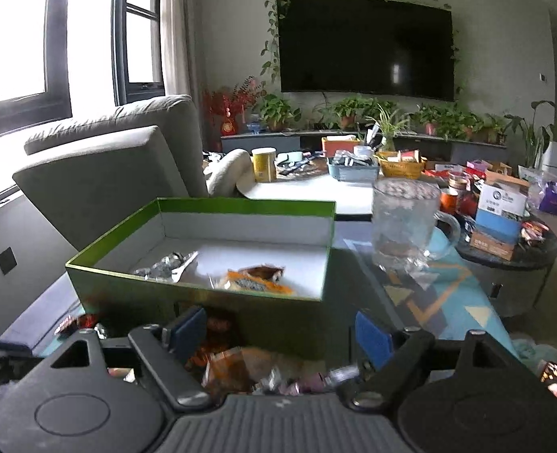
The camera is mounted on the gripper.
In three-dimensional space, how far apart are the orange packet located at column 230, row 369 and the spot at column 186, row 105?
A string stretched from the orange packet located at column 230, row 369 to the spot at column 186, row 105 would measure 66.9 cm.

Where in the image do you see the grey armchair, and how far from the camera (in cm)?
column 117, row 166, 61.9 cm

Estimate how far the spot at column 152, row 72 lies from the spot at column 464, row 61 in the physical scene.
Taking depth into account, the spot at column 464, row 61 and the spot at column 152, row 72 are 279.6 cm apart.

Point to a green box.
column 202, row 291

